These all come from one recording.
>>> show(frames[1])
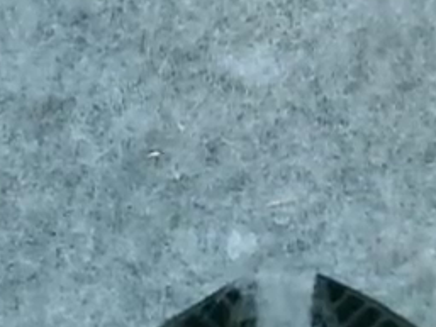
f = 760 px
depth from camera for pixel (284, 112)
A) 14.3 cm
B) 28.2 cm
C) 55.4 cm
A
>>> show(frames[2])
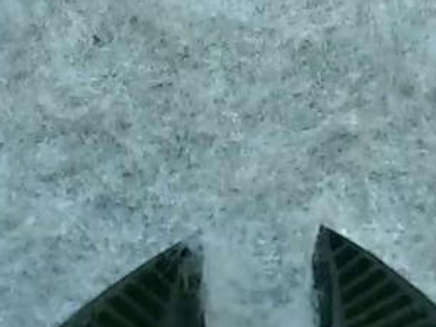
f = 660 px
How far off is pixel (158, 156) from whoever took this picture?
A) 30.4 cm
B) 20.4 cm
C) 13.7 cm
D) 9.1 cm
C
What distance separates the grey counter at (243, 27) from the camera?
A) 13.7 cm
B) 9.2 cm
A
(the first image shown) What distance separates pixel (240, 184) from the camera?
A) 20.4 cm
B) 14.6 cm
B
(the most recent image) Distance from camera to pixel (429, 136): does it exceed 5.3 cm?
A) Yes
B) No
A
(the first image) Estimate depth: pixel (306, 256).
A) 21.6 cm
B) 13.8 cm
B
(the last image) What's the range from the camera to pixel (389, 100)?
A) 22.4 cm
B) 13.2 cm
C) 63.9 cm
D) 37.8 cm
B
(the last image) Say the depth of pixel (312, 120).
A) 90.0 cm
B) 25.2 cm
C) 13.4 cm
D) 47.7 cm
C
